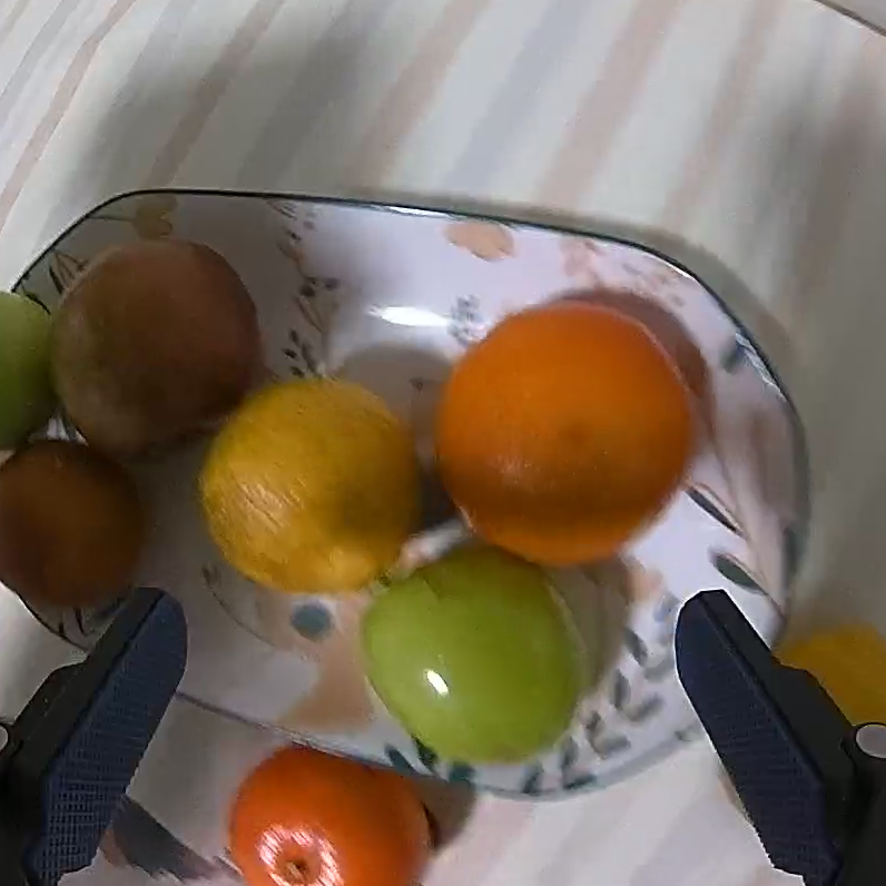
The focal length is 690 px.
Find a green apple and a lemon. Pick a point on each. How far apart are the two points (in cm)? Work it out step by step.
Green apple: at (473, 668), depth ≈ 15.0 cm
Lemon: at (312, 484), depth ≈ 15.9 cm
Difference across the image ≈ 5.6 cm
Depth difference = 15.9 − 15.0 = 0.9 cm
Straight-line distance = √(difference across the image² + depth difference²) = √(5.6² + 0.9²) = 5.7 cm
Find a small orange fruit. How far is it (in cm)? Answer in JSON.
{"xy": [328, 835], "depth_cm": 16.5}
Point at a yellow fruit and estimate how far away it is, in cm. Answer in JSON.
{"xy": [868, 685], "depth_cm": 13.5}
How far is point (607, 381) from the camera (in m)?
0.150
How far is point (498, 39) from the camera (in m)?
0.221
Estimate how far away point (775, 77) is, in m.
0.200
